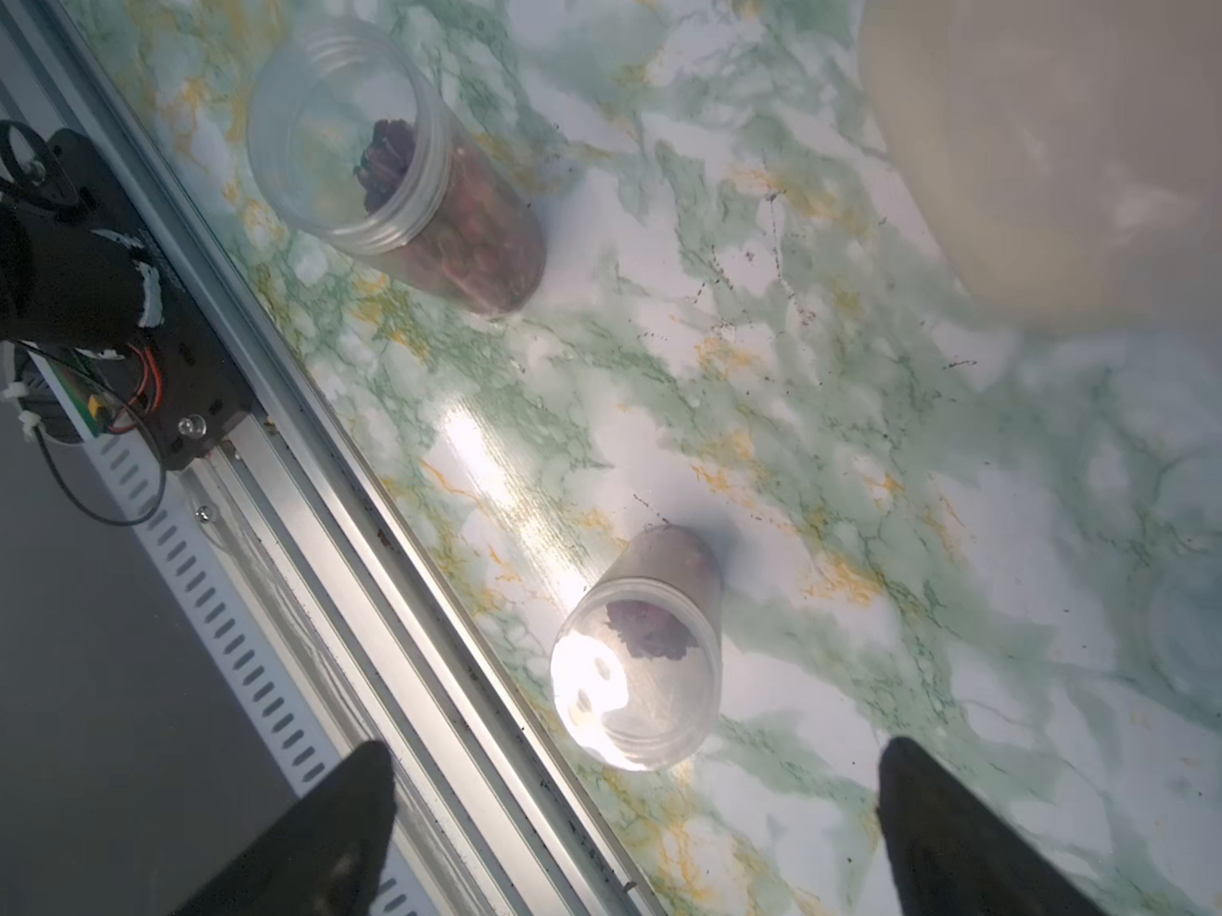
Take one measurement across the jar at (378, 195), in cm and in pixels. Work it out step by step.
Actual span ≈ 6.0 cm
Edge pixels: (327, 241), (459, 122)
Apparent span = √((459 − 327)² + (241 − 122)²) = 178 px
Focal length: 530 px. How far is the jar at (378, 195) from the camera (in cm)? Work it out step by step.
Depth = focal length × actual span / apparent span = 530 × 6.0 / 178 = 17.9 cm
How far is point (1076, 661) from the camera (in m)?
0.256
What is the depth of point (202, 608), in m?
0.318
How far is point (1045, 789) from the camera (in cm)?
26.0
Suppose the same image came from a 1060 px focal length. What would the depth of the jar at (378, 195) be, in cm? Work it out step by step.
Depth = focal length × actual span / apparent span = 1060 × 6.0 / 178 = 35.7 cm
